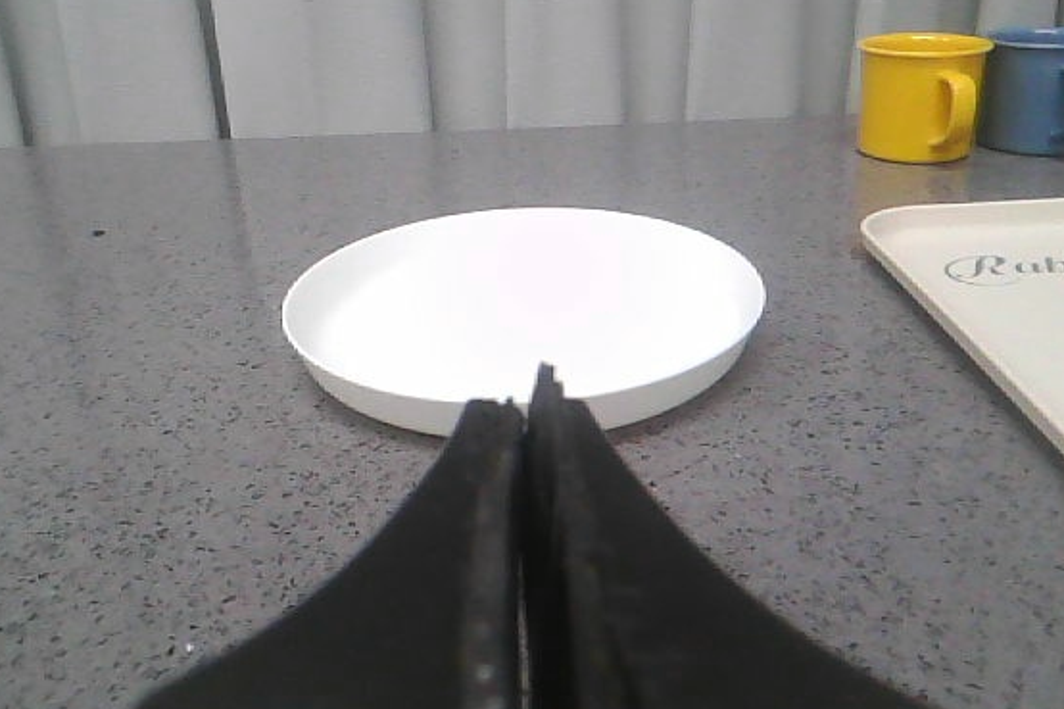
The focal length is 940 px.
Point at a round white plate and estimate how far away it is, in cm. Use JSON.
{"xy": [523, 296], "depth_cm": 40.7}
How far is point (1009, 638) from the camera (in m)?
0.21
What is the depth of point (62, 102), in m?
0.71
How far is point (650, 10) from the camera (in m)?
0.69
